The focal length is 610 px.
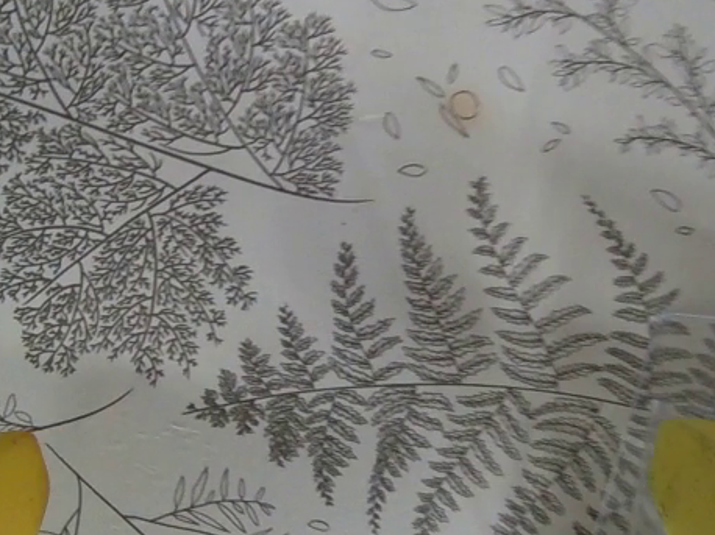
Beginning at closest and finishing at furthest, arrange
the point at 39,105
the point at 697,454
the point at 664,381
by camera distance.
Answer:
1. the point at 697,454
2. the point at 39,105
3. the point at 664,381

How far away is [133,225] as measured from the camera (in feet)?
0.466

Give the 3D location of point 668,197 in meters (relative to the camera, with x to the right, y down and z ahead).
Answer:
(0.081, -0.019, 0.160)

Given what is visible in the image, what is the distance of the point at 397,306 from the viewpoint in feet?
0.493

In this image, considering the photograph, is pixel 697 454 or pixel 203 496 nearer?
pixel 697 454

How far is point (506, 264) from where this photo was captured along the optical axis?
15.4 centimetres

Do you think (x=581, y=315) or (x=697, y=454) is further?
(x=581, y=315)

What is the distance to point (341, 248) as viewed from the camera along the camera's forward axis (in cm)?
14.9

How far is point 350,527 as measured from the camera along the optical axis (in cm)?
14.8

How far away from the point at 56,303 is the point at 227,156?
0.053m

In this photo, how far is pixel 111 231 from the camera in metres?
0.141

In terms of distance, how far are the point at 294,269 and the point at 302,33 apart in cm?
5.9

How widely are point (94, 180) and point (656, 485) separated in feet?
0.424

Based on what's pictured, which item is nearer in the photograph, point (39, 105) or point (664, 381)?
point (39, 105)

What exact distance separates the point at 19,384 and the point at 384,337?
3.38 inches

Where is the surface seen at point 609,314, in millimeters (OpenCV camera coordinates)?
(64, 12, 158)

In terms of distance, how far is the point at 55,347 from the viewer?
0.139 meters

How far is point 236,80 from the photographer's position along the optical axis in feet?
0.478

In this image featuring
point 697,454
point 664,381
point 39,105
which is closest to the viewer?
point 697,454

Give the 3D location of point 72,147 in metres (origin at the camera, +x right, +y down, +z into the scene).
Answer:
(-0.068, -0.029, 0.140)

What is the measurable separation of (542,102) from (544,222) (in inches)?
1.22

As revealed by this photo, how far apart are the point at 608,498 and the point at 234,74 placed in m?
0.140

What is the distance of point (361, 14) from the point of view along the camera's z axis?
0.150m
